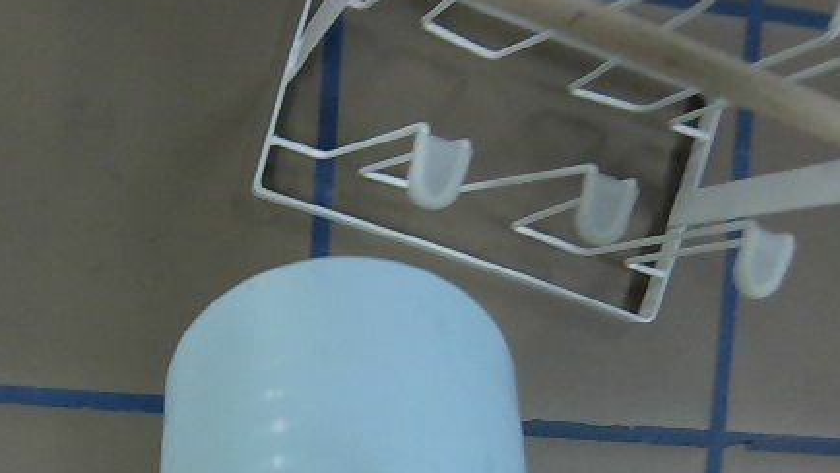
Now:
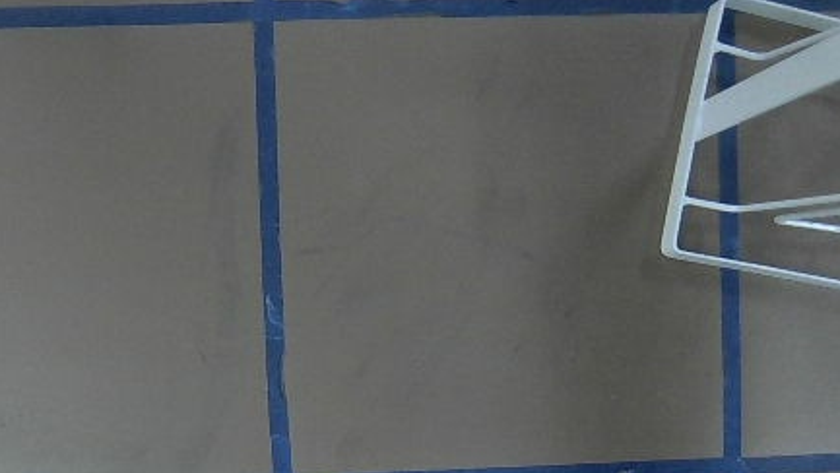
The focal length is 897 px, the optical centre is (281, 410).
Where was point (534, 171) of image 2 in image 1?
[127, 89]
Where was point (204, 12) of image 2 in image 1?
out of view
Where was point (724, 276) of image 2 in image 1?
[315, 222]
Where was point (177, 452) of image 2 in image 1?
out of view
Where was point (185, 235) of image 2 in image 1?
out of view
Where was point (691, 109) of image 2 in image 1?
[291, 49]
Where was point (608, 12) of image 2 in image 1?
out of view
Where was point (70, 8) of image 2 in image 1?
out of view
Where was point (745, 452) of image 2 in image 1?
hidden
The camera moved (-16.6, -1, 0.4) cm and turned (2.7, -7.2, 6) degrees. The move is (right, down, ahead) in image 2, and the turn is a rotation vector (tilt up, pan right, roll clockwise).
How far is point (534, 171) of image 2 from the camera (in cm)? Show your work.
Match in image 1: (127, 89)
Lens distortion: small
Corrected for the turn = (127, 89) rotated by (-2.7, 7.2, -6) degrees = (213, 152)
Shift in x = 213 - 534 = -321 px
Pixels from centre = 213 - 281 = -68 px
Depth = (focal length × move right - pixels from centre × move ahead) / shift = (897 × (-16.6) - (-68) × 0.4) / (-321) = (-14890.2 - (-27.2)) / (-321) = -14863 / (-321) = 46.3 cm
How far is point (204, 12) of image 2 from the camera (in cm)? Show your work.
Match in image 1: out of view, so can't triangulate
Depth by eye ≈ 45.1 cm
